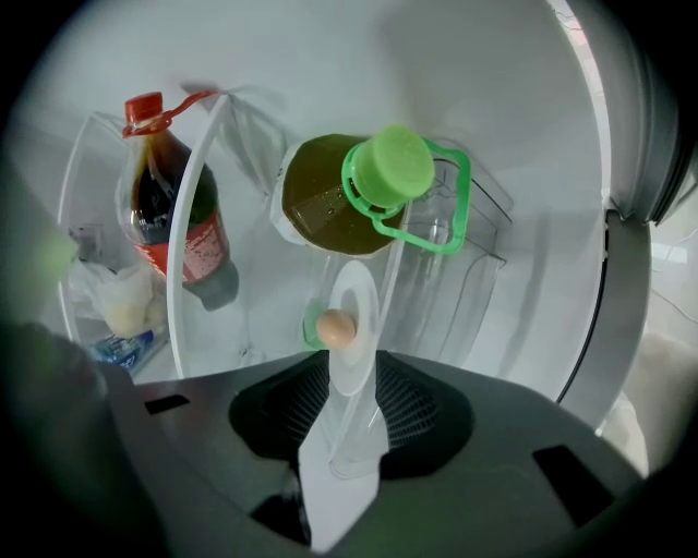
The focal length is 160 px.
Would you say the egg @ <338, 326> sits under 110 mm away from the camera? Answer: No.
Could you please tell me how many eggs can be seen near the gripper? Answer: One egg
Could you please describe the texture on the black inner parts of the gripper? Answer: A fine ridged, grid-like texture
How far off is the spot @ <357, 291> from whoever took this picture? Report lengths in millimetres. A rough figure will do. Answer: It's roughly 178 mm from the lens.
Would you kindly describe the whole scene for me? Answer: The view looks into what appears to be the inside of a refrigerator, with white walls and clear plastic bins. Drink containers and some plastic-wrapped items are stored there. A dark gripper with a white piece between its sides is in the foreground, close to an egg.
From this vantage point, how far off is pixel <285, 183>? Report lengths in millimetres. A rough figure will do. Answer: Pixel <285, 183> sits about 94 mm away.
